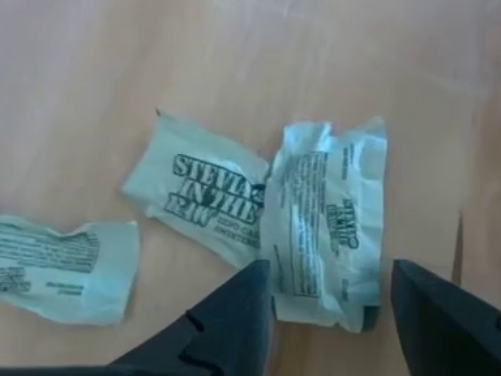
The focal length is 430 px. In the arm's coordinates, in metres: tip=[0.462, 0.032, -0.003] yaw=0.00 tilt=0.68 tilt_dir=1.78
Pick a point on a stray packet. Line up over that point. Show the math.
Stray packet: pixel (58, 273)
Going straight down, the gripper lands at: (340, 284)
Gap right in the image ≈ -0.077 m
Gap up in the image ≈ 0.004 m
Image right, in the arm's axes = (cos(yaw), sin(yaw)) = (cos(0.00), sin(0.00)) = (1.000, 0.000)
Image up, in the arm's axes = (-sin(yaw), cos(yaw)) = (0.000, 1.000)
Move = gap right × image right + gap up × image up = -0.077 × (1.000, 0.000) + 0.004 × (0.000, 1.000) = (-0.077, 0.004) m
Goal = tip + move = (0.462, 0.032) + (-0.077, 0.004) = (0.385, 0.036) m
Length of the move = √((-0.077)² + 0.004²) = 0.077 m
Lined up before the move (within 0.02 m)? 0.077 ≥ 0.02, so no
